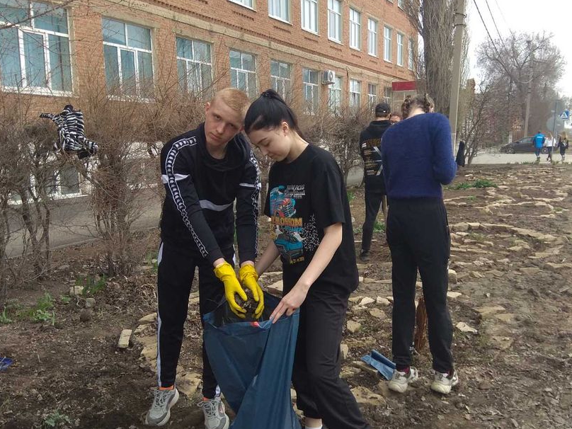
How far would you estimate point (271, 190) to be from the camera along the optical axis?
233cm

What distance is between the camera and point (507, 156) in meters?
33.8

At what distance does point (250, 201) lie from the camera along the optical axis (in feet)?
8.52

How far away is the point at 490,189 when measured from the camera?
13.4 meters

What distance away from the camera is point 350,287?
225cm

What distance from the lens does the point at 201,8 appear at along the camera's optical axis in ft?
52.4

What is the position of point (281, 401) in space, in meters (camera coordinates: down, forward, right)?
(0.76, 1.98, -0.02)

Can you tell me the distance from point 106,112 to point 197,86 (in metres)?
2.55

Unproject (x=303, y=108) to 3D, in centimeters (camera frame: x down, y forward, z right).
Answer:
(-219, 1015, 37)

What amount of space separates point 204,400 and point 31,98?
3.35 meters

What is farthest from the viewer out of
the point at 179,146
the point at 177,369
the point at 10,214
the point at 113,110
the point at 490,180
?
the point at 490,180

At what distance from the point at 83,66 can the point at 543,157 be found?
102 ft

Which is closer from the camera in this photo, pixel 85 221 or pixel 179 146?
pixel 179 146

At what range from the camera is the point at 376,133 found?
6.04 metres

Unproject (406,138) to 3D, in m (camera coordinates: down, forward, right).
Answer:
(-0.46, 2.95, 0.73)

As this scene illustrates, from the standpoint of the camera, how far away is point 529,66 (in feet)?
137

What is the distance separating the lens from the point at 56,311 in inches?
171

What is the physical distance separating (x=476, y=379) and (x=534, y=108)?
197 ft

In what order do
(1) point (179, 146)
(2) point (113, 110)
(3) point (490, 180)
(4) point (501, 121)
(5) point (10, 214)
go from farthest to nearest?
(4) point (501, 121)
(3) point (490, 180)
(2) point (113, 110)
(5) point (10, 214)
(1) point (179, 146)

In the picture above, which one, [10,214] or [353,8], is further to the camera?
[353,8]

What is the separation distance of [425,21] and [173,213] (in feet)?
55.5

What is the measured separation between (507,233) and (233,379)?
686cm
